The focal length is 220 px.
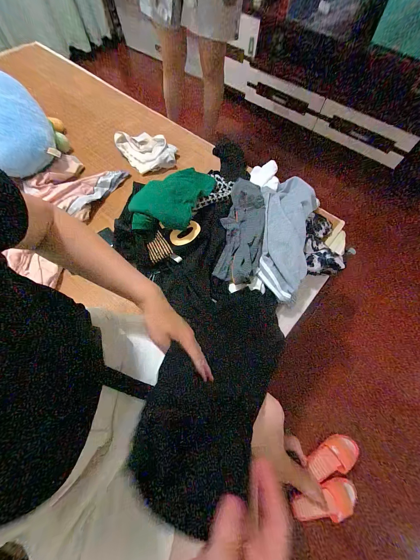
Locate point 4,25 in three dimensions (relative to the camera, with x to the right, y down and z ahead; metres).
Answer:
(-1.494, -1.851, 1.623)

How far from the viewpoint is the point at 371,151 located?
1.378m

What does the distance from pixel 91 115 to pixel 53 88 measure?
0.300m

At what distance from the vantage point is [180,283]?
59.0 centimetres

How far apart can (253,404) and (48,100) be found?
151.0 cm

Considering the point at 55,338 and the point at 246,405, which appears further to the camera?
the point at 246,405

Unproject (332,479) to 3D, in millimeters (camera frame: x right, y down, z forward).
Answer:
(425, 694, 774)

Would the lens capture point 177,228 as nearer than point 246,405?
No

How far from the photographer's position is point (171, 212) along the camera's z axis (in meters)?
0.610

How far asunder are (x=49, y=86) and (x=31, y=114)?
0.588 metres

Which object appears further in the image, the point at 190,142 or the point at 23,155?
the point at 190,142

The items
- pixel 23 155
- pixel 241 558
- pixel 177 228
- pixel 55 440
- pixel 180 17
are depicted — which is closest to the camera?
pixel 241 558

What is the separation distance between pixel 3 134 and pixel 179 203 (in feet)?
1.887

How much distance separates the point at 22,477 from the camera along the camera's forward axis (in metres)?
0.283

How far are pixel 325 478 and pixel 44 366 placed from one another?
37.46 inches

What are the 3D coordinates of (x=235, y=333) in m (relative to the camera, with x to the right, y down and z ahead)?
(0.062, 0.128, 0.531)

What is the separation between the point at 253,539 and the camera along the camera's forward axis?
0.590 ft

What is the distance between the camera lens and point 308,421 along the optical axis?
0.842 metres

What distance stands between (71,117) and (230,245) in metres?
1.021

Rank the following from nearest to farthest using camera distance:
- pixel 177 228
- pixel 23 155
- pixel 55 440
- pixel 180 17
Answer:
pixel 55 440, pixel 177 228, pixel 23 155, pixel 180 17

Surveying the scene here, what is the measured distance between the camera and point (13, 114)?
0.680 metres

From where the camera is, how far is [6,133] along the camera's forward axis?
2.163ft

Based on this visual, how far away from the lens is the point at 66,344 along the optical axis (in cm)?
34.7
